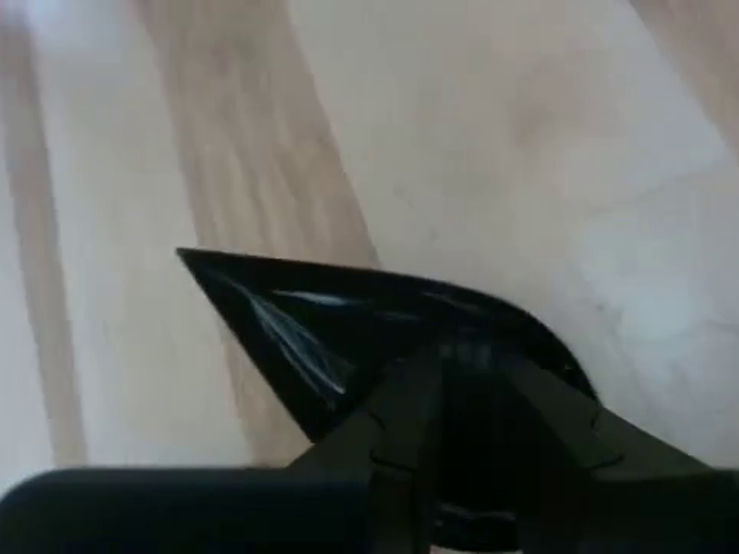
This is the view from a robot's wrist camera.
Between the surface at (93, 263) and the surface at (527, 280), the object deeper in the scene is the surface at (93, 263).
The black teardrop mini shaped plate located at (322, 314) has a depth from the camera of 11.9 cm.
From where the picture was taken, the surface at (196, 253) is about 13.7 cm away.
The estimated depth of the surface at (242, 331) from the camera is 12.8 cm.
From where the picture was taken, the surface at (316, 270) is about 12.4 cm away.
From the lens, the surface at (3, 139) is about 18.9 cm away.
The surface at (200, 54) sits 16.8 cm from the camera.
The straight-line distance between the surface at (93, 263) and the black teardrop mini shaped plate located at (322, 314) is 8.4 cm.
